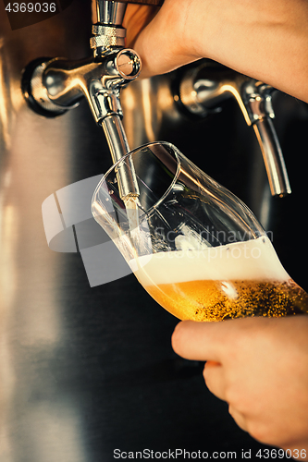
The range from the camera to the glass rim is 369 mm.
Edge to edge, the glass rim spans 60 mm.
